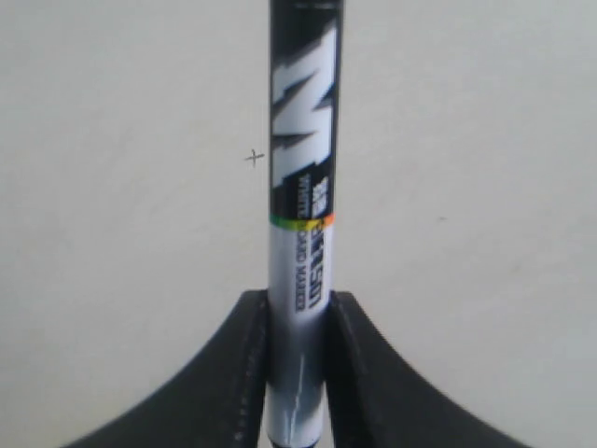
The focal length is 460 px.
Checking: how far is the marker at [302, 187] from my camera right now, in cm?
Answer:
It's 9.3 cm away.
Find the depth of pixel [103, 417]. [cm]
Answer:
Depth: 26.4 cm.
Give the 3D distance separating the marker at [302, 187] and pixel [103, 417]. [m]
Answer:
About 0.239 m apart.
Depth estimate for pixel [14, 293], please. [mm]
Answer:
Depth: 246 mm.
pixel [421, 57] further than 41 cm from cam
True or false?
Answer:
false
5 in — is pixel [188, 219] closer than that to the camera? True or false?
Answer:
false
